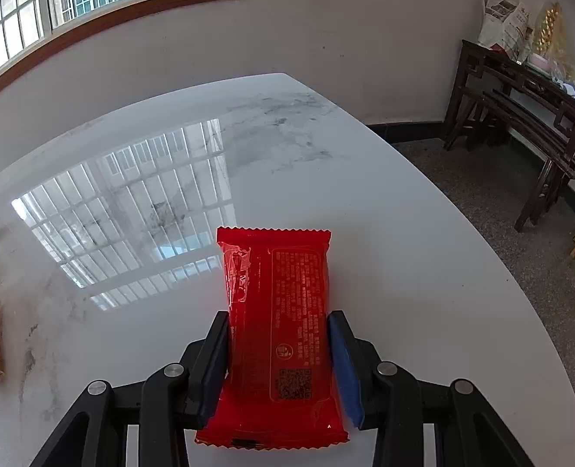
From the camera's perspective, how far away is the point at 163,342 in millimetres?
118

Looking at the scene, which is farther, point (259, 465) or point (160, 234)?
point (160, 234)

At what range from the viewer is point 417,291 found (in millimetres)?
139

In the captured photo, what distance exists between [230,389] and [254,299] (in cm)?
4.0

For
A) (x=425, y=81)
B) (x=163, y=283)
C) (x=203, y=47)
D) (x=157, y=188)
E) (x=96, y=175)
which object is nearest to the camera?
(x=163, y=283)

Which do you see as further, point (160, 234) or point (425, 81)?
point (425, 81)

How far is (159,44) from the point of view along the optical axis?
0.73 meters

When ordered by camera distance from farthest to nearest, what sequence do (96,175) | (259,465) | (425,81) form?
1. (425,81)
2. (96,175)
3. (259,465)

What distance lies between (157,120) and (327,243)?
0.32m

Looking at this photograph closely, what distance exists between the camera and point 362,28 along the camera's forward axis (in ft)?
3.15

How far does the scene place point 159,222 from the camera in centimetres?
17.7

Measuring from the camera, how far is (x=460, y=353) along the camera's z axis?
0.365 ft

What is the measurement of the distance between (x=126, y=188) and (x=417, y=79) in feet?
5.42

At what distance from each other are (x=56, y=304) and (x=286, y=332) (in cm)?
16.0

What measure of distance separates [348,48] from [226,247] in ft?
4.27

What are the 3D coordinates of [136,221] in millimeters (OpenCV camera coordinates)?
(-113, -11, 179)

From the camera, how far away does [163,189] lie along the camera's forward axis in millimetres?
204

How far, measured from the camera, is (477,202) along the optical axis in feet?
3.95

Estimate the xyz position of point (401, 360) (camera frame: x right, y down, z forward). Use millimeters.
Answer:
(57, 62, 112)

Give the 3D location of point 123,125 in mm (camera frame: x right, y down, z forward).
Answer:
(-243, -167, 324)

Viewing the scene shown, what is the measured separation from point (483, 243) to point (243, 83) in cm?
42.9

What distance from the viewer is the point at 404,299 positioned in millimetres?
136

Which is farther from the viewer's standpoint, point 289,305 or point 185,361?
point 289,305
